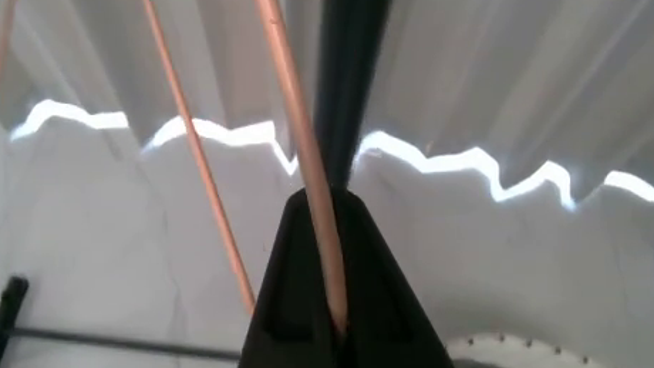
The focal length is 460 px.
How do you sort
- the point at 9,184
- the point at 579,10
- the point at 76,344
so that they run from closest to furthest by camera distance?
the point at 579,10 < the point at 76,344 < the point at 9,184

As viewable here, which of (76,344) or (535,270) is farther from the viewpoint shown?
(535,270)

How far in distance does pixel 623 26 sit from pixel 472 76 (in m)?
0.284

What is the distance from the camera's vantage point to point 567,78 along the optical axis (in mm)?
992

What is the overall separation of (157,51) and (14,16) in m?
0.327

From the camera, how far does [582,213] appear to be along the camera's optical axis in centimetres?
127.0

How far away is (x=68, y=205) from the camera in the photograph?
3.832 feet

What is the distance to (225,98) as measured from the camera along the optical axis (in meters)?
1.212

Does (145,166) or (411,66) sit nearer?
(411,66)

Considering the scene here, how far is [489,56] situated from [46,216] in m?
1.146

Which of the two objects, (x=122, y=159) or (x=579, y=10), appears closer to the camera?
(x=579, y=10)

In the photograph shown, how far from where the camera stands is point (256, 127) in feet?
4.246

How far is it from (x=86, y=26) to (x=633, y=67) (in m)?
1.101

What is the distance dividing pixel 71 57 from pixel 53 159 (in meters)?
0.305

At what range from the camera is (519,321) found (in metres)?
1.134

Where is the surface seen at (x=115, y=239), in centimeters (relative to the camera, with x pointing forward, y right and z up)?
(113.6, -54.7, -14.3)

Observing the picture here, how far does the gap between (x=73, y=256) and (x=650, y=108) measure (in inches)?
53.33

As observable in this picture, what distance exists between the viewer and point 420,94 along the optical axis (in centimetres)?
113.3

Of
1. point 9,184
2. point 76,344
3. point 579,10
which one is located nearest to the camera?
point 579,10

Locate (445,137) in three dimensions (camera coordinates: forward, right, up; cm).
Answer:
(125.8, 31.1, 12.2)

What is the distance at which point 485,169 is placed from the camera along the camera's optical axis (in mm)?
1300

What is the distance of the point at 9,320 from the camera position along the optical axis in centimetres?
99.9

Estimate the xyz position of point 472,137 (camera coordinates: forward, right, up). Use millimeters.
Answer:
(1252, 379, 121)
